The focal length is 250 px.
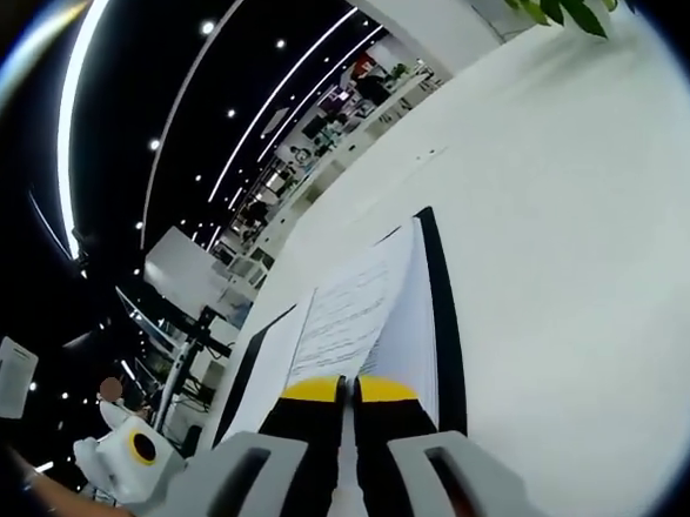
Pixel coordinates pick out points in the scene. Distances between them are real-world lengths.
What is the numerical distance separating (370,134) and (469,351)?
235.9cm

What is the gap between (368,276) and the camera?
26.6 cm

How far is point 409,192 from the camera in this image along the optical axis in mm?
343

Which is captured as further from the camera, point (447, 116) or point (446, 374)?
point (447, 116)

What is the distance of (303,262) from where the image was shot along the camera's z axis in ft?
1.865

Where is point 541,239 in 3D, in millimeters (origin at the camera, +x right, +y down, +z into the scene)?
(129, -14, 126)

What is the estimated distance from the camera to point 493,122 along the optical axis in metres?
0.264

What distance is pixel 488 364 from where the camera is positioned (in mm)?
111

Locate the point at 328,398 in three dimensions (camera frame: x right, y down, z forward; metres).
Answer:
(-0.006, 0.051, 0.080)

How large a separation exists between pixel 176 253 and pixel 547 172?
5.303 meters

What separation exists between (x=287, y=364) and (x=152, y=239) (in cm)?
534.6

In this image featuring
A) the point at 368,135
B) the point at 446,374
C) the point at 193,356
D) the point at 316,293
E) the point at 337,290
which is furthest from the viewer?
the point at 368,135

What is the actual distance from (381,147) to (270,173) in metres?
5.563

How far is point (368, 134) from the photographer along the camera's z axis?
2.058 m

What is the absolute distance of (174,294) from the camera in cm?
396.7

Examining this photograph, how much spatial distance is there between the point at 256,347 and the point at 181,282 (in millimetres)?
4547

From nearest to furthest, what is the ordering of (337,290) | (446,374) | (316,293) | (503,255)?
(446,374)
(503,255)
(337,290)
(316,293)

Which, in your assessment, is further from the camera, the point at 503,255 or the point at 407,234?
the point at 407,234

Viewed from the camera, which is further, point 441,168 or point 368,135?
point 368,135

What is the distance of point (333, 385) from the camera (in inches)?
3.61

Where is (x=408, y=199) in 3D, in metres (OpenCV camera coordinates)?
(0.088, -0.083, 0.331)

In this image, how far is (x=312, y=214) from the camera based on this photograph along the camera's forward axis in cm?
96.1

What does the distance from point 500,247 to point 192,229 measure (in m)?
6.278
